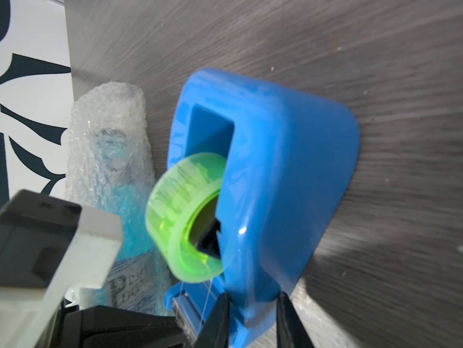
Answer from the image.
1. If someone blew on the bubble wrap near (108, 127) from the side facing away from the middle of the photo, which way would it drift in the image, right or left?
Right.
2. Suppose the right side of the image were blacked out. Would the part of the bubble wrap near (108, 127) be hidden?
No.
